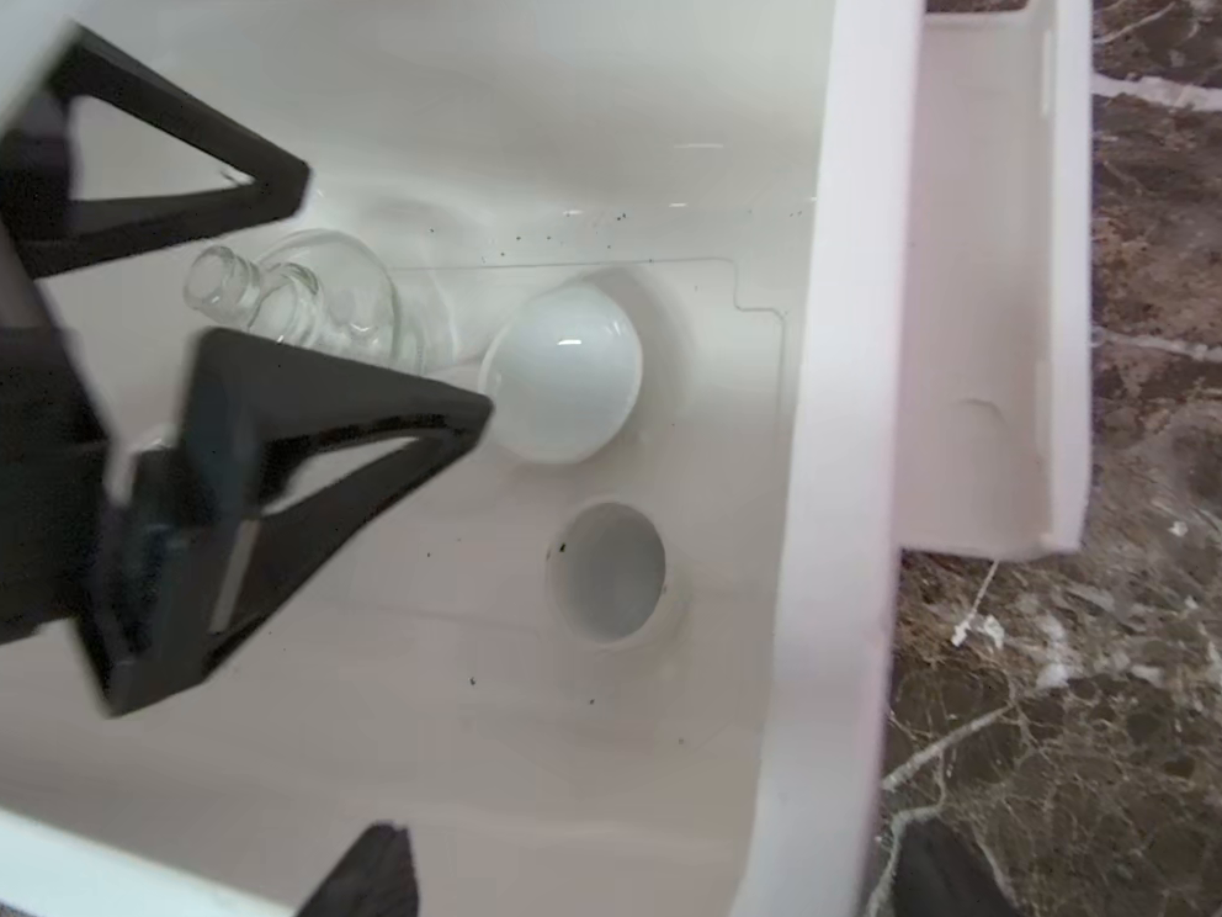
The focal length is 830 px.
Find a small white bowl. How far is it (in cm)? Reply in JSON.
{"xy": [568, 355], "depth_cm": 32.8}
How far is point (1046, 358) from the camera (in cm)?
12.1
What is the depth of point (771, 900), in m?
0.094
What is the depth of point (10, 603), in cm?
13.6
